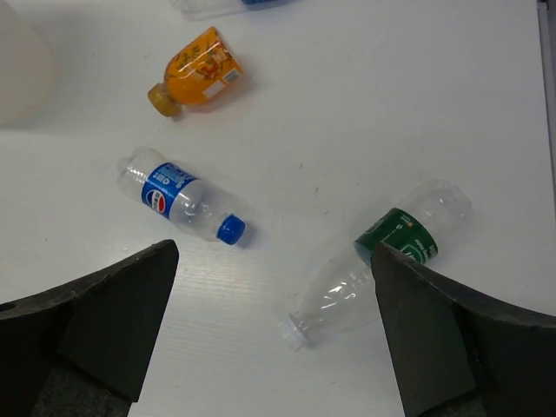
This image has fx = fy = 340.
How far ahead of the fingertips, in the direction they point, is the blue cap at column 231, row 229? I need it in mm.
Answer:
About 135 mm along the axis.
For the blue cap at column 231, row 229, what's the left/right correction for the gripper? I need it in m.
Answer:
Probably 0.053 m left.
